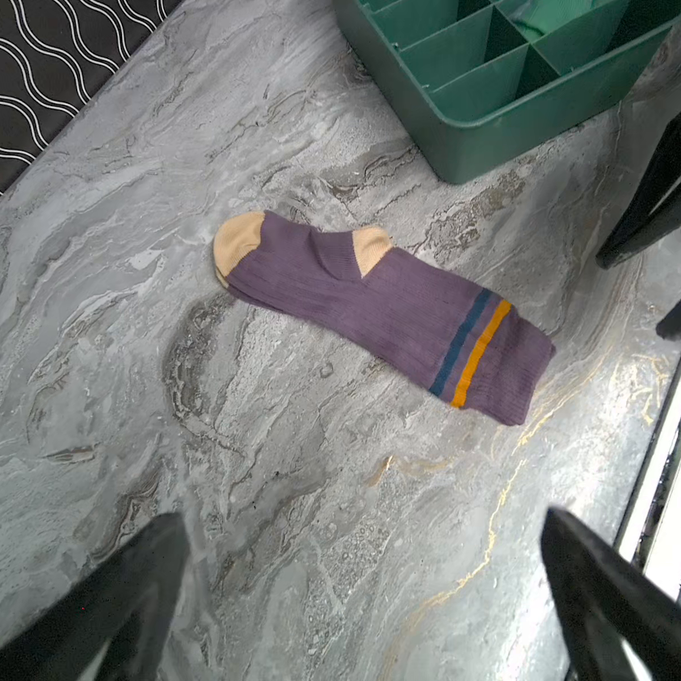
To keep a napkin apart from the green tray seen at x=490, y=76, which side of the photo, left or right, should it be placed on? -> left
Bucketing x into two bins where bin 0 is the right half, which does the part of the green tray seen at x=490, y=76 fall in, column 0 or column 1? -> column 0
